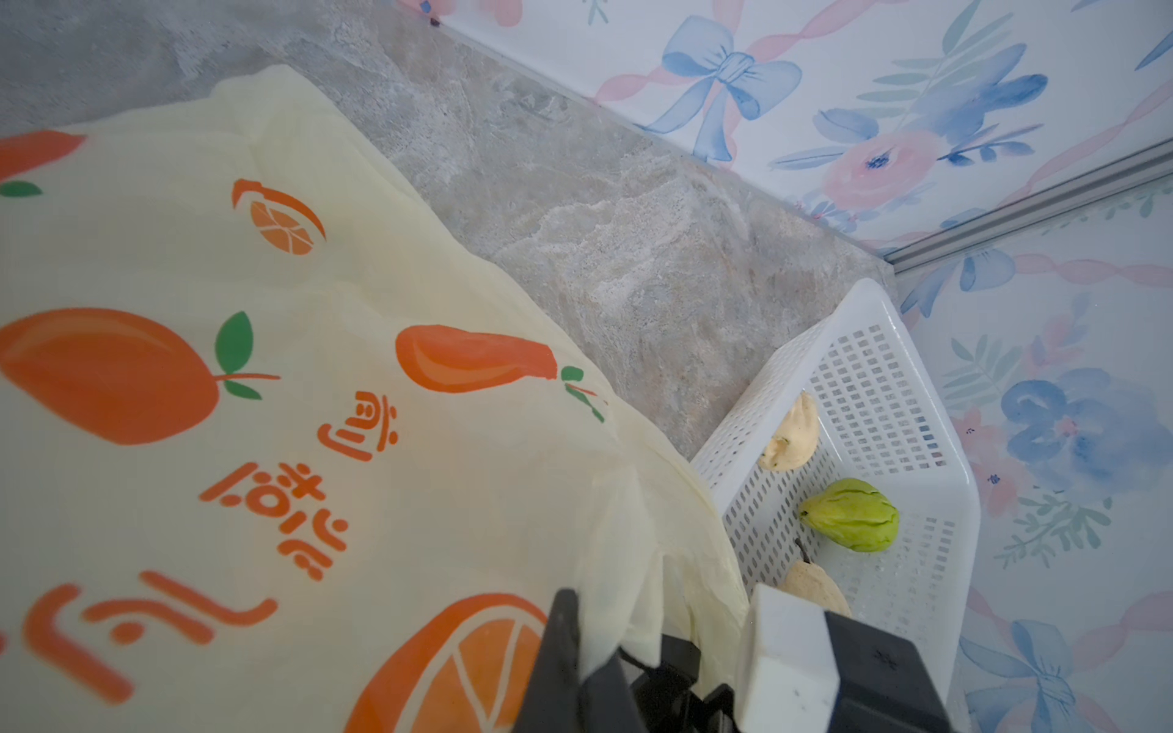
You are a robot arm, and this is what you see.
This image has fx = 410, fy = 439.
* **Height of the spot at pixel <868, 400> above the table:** 1.7 in
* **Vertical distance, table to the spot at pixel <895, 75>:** 5.7 in
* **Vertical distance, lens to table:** 10.6 in
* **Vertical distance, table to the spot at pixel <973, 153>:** 5.7 in
